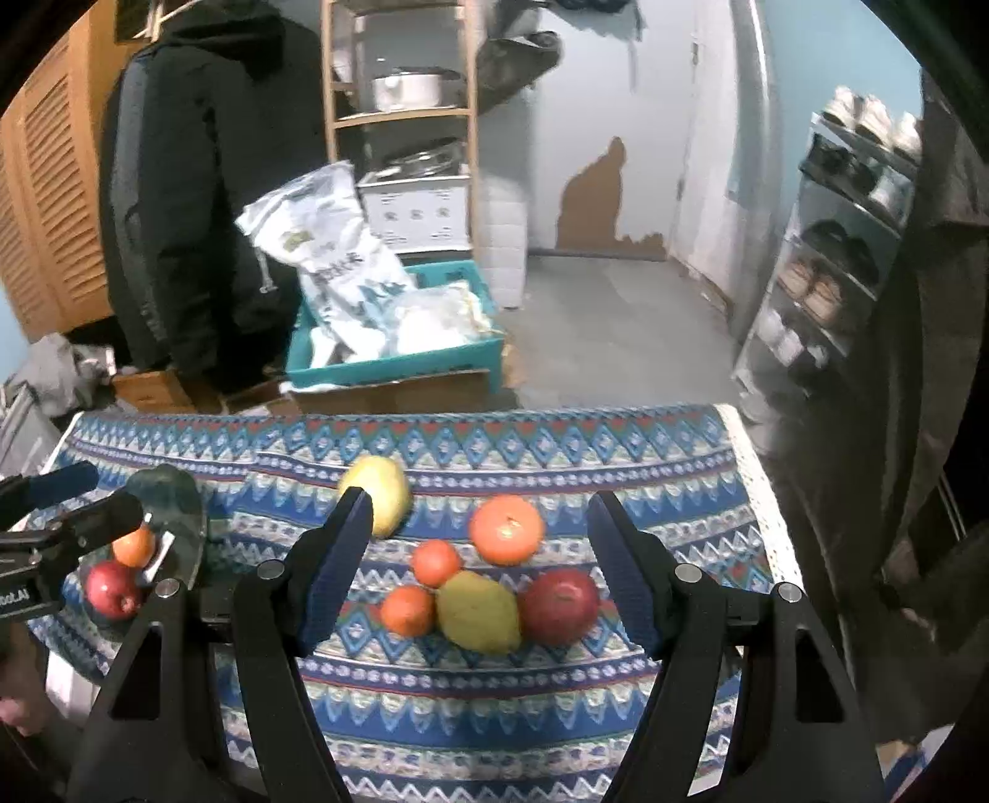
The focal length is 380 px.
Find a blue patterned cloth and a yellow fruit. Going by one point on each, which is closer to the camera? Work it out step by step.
Blue patterned cloth: at (434, 720), depth ≈ 22.4 cm
Yellow fruit: at (379, 475), depth ≈ 33.4 cm
Compare the depths: 22.4 < 33.4
Closer to the camera: blue patterned cloth
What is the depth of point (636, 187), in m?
1.392
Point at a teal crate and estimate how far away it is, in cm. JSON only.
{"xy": [482, 355], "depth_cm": 59.2}
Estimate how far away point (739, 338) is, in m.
1.181
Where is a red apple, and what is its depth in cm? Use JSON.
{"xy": [557, 609], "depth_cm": 25.9}
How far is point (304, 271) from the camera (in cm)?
54.1
